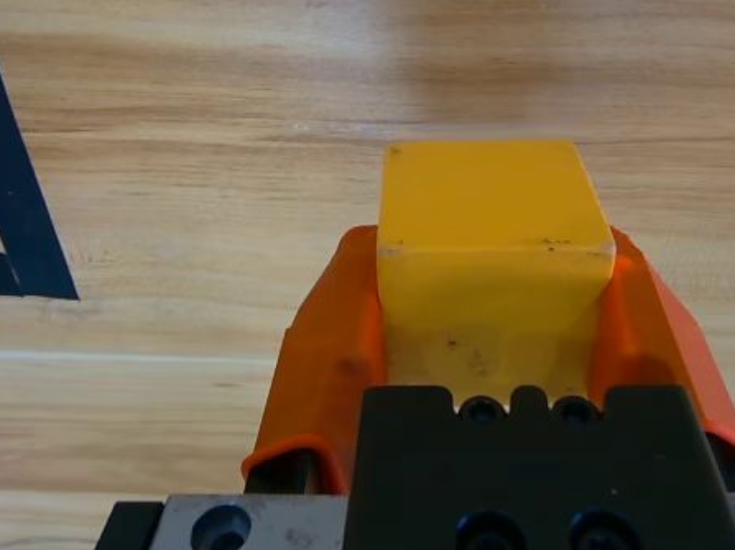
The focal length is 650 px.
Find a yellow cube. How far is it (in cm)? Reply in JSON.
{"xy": [497, 247], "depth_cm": 11.6}
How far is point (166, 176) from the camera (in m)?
0.203
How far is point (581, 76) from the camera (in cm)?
18.5
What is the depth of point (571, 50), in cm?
18.0
